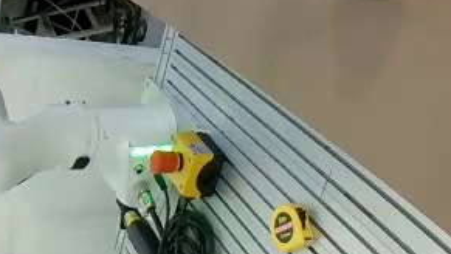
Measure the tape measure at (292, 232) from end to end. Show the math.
Actual span ~ 5.9 cm
Opposite edges: (283, 205), (298, 249)
Apparent span = sqrt((298 - 283)**2 + (249 - 205)**2) = 46 px
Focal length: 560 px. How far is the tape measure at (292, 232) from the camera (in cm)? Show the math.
Distance = focal length * actual span / apparent span = 560 * 5.9 / 46 = 71.8 cm
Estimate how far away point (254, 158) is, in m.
0.791
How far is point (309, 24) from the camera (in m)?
0.480
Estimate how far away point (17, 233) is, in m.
2.183
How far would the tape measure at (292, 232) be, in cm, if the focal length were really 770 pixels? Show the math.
Distance = focal length * actual span / apparent span = 770 * 5.9 / 46 = 98.8 cm
